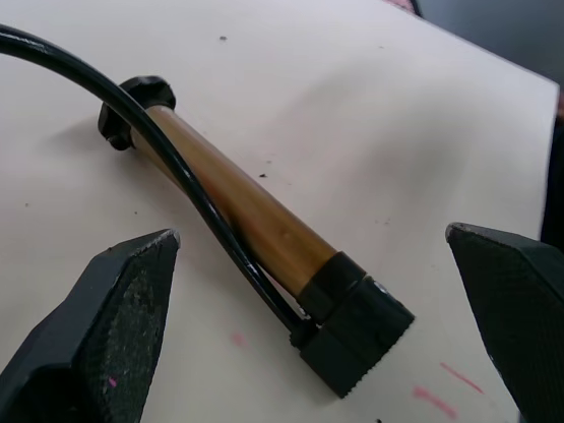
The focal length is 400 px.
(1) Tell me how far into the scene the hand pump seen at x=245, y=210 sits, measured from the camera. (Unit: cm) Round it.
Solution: 18
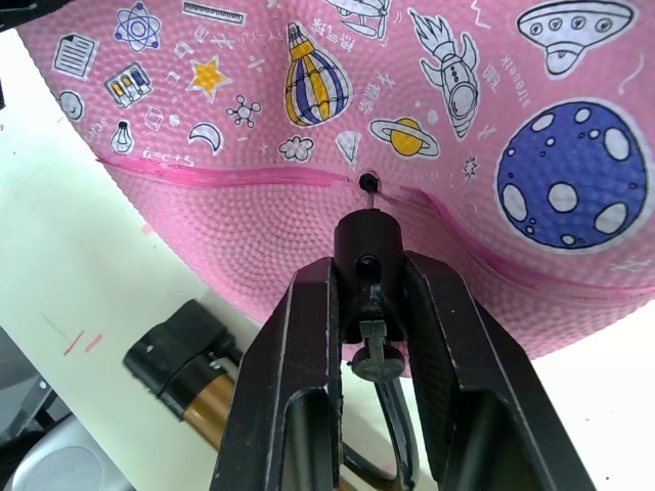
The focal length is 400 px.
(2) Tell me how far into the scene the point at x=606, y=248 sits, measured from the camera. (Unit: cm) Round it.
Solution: 7
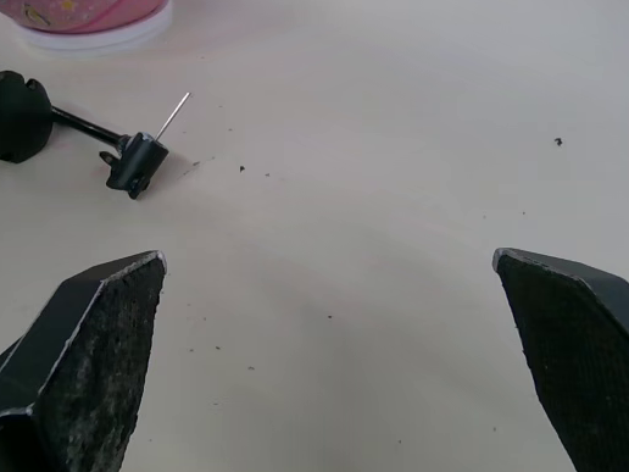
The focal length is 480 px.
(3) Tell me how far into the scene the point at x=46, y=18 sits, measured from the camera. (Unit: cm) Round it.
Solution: 29
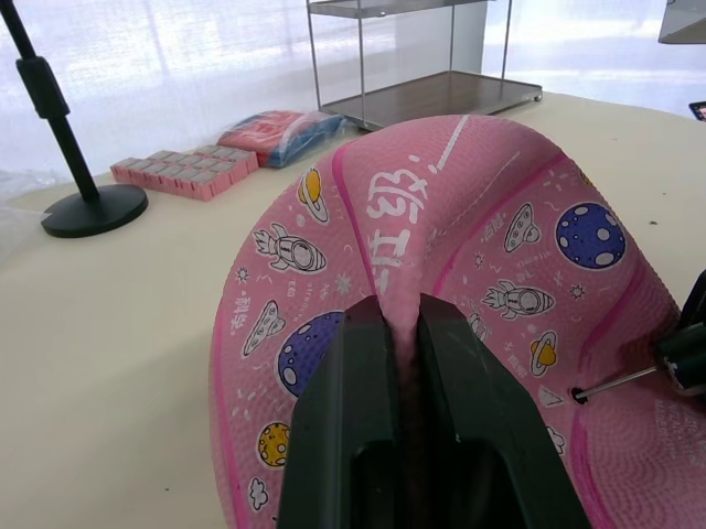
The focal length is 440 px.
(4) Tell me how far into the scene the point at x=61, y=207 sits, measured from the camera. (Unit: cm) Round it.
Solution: 44
